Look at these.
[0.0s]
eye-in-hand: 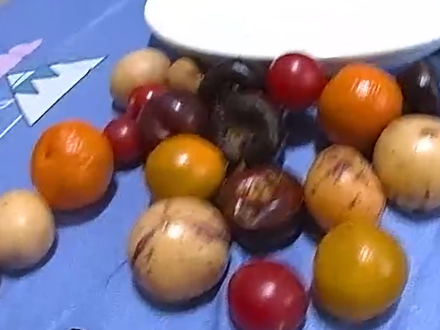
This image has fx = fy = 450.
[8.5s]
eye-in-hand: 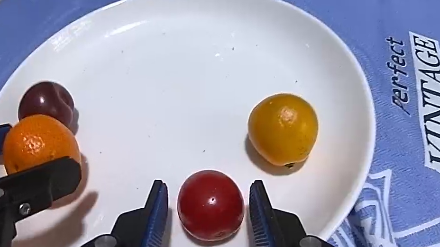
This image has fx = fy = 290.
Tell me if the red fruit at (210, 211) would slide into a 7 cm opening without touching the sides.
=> yes
